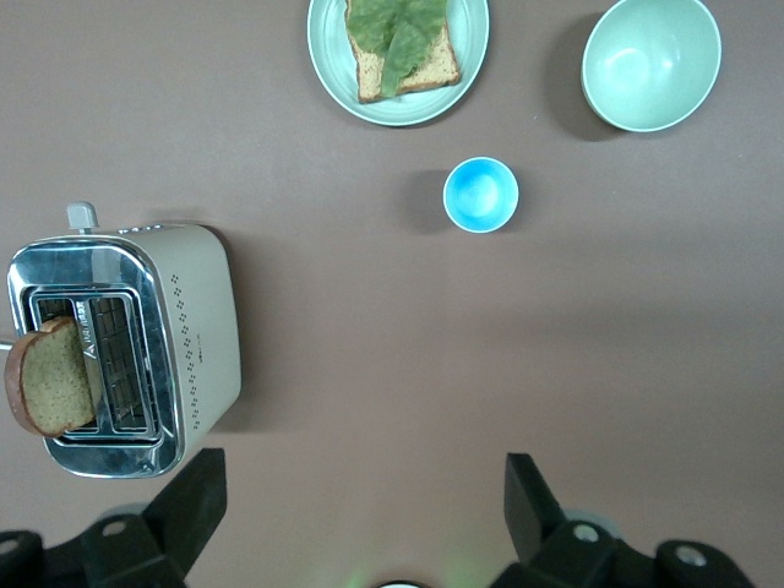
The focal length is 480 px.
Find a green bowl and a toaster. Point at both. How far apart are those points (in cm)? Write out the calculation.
Green bowl: pixel (652, 58), depth ≈ 51.3 cm
Toaster: pixel (145, 290), depth ≈ 43.8 cm
Offset in the image plane ≈ 57.2 cm
Depth offset = 51.3 - 43.8 = 7.5 cm
Straight-line distance = √(offset in the image plane² + depth offset²) = √(57.2² + 7.5²) = 57.7 cm
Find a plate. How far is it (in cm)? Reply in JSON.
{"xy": [331, 54], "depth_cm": 53.5}
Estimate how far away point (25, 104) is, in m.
0.583
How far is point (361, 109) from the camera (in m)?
0.544
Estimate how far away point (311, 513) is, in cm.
68.9
